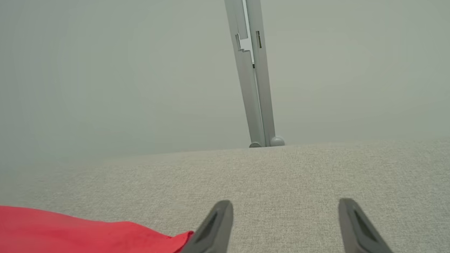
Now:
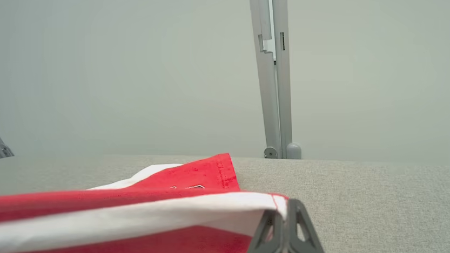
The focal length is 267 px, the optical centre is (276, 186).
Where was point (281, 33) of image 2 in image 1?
[257, 31]
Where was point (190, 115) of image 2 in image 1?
[173, 117]
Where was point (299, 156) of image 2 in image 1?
[283, 145]
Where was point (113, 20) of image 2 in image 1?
[88, 28]
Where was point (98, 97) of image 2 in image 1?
[76, 107]
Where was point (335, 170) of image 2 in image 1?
[324, 148]
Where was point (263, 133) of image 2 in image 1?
[247, 129]
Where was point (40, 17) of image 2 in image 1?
[11, 30]
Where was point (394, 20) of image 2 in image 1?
[360, 13]
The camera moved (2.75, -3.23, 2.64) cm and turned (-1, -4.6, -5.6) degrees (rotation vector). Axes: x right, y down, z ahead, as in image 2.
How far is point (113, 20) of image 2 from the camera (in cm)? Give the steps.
Match in image 1: (88, 28)
Lens distortion: too large to triangulate
Depth by eye ≈ 60.2 cm
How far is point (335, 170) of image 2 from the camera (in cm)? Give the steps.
Match in image 1: (324, 148)
Lens distortion: small
With the camera's turn undone = (324, 148) rotated by (1, 4.6, 5.6) degrees = (350, 149)
Disparity in y = 149 - 170 = -21 px
Pixels from centre = 149 - 186 = -37 px
Depth = (focal length * move down - pixels from centre * move ahead) / disparity = (267 * (-3.23) - (-37) * 2.64) / (-21) = (-862.41 - (-97.68)) / (-21) = -764.73 / (-21) = 36.4 cm
